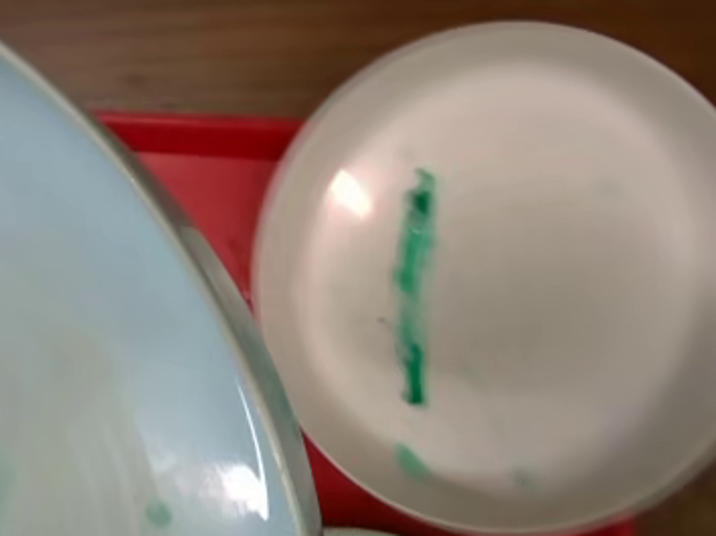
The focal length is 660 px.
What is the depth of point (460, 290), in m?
0.265
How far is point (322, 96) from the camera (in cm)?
29.4
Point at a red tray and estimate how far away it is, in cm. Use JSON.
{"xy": [213, 156], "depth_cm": 30.4}
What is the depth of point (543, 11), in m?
0.271
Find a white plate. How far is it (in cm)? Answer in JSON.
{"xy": [585, 310], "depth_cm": 25.2}
